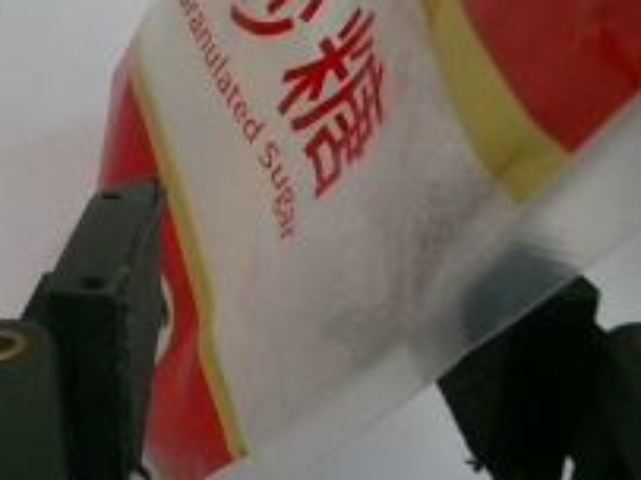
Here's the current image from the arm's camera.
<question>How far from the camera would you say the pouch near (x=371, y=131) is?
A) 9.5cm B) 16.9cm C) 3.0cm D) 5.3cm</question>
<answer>A</answer>
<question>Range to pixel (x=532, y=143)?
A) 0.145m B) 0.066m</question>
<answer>B</answer>
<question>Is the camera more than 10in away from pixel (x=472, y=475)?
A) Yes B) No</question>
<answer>B</answer>
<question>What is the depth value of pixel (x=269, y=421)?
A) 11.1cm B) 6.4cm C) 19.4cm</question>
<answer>A</answer>
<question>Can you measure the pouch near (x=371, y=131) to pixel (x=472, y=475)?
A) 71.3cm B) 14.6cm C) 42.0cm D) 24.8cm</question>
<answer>B</answer>
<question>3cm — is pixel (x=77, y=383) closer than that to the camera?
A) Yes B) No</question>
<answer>B</answer>
